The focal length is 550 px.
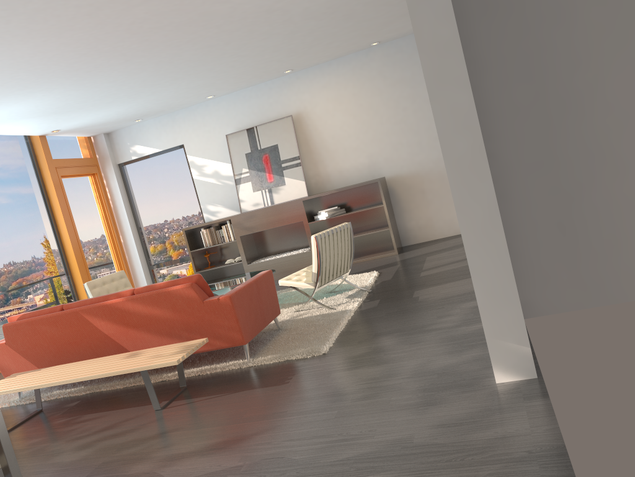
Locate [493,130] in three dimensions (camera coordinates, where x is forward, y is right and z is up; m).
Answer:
(3.84, 1.23, 0.72)

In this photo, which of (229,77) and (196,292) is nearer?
(196,292)

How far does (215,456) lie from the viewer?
10.1 ft

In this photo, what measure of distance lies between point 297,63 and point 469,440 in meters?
6.80

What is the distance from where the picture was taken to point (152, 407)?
4.17 m

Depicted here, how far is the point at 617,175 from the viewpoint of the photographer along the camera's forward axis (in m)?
3.69

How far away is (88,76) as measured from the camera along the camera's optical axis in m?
6.25

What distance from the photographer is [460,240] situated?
8075 mm

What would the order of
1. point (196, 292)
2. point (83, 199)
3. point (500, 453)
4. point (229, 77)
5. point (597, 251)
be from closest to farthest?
point (500, 453)
point (597, 251)
point (196, 292)
point (229, 77)
point (83, 199)

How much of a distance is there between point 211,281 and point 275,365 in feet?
9.31

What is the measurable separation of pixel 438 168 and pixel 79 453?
21.3 feet

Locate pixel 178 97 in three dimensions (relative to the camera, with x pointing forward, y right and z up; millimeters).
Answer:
(8539, -2152, 2107)

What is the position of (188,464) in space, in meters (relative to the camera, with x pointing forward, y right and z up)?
(3.06, -0.72, -1.28)

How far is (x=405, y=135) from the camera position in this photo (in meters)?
8.59

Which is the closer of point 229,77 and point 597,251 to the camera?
point 597,251

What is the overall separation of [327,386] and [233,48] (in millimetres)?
4525

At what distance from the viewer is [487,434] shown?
2.56 m

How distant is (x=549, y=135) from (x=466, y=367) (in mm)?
1678

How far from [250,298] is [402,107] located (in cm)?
490

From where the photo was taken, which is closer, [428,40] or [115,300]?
[428,40]

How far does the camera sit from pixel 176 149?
969cm

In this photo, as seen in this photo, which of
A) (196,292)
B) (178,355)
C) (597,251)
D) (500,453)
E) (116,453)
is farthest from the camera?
(196,292)

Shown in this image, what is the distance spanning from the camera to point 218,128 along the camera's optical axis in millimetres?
9379
